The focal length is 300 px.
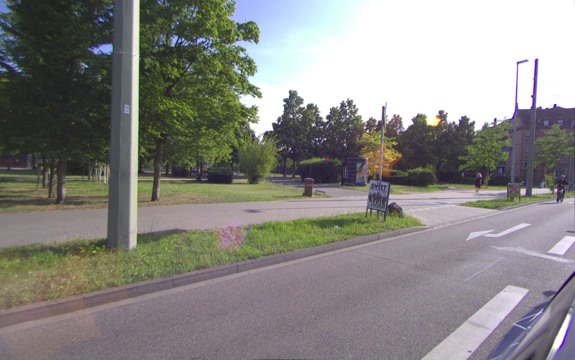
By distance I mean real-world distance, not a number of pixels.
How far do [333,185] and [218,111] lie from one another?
16764 mm

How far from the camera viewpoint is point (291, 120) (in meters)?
47.4

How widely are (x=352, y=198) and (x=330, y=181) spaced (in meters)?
17.9

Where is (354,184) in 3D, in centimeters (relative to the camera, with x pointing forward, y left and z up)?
(2747, -652, -73)

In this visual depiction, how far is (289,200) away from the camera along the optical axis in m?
12.8

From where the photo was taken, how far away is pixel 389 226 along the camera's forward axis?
318 inches

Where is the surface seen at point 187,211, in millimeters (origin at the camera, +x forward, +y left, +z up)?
(8810, 2840, -995)

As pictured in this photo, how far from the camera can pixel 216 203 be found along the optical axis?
1072 centimetres

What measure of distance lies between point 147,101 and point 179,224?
13.3 ft

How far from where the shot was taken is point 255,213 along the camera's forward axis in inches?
358

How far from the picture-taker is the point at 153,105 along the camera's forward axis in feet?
29.5

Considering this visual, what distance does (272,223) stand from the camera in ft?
24.2

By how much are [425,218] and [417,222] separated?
4.31 feet

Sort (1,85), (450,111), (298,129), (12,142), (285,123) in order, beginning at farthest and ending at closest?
(450,111) > (285,123) > (298,129) > (1,85) > (12,142)

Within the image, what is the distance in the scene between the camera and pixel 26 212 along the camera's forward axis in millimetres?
7468

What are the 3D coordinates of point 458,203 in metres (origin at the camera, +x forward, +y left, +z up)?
(15.20, -8.95, -1.34)

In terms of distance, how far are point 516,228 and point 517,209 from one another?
6631mm

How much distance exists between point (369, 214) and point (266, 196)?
5.21m

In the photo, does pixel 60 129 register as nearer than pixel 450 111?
Yes

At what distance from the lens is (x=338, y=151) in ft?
158

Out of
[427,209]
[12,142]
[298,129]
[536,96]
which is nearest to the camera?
[12,142]

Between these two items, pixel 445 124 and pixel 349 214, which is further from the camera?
pixel 445 124

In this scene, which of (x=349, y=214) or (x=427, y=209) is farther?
(x=427, y=209)
